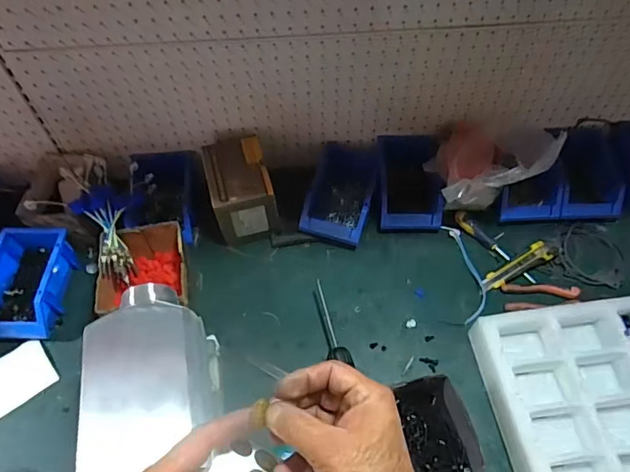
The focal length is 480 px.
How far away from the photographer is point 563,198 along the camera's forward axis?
34.82 inches

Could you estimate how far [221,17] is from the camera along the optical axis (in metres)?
0.72

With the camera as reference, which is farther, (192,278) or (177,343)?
(192,278)

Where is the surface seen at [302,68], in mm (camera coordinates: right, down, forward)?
(-21, -281, 800)

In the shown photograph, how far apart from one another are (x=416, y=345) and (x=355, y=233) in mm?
222

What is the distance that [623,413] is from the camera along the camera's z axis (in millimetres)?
717

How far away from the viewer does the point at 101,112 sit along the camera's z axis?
853 mm

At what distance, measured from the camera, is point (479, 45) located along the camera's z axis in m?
0.77

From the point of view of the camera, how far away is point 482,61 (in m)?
0.81

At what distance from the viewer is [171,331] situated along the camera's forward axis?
602mm

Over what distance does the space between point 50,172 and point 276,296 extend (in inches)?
19.90

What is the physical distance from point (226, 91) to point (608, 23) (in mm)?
636

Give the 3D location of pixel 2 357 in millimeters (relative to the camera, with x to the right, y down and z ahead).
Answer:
(-511, 200, 795)

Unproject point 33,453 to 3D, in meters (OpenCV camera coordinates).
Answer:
(-0.422, 0.326, 0.725)

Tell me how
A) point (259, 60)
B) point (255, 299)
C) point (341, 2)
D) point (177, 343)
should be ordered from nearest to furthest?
point (177, 343)
point (341, 2)
point (259, 60)
point (255, 299)

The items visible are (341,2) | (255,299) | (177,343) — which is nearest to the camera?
(177,343)

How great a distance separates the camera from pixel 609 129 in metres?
0.95

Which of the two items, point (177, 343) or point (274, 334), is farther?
point (274, 334)

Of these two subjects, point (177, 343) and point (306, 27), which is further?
point (306, 27)

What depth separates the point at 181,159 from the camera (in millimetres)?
919

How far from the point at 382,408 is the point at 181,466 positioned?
14.7 cm

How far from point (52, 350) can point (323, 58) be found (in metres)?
0.66

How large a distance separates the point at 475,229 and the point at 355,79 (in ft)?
1.19
